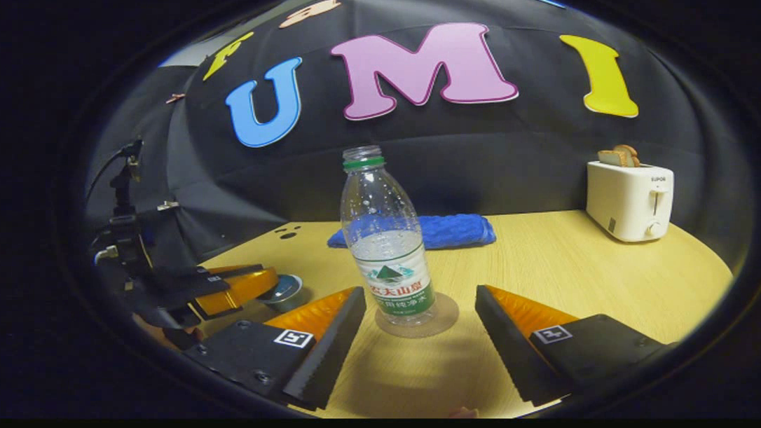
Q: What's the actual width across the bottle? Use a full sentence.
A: The real width of the bottle is roughly 6.6 cm.
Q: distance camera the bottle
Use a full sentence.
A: In camera coordinates, the bottle has a depth of 18.7 cm.
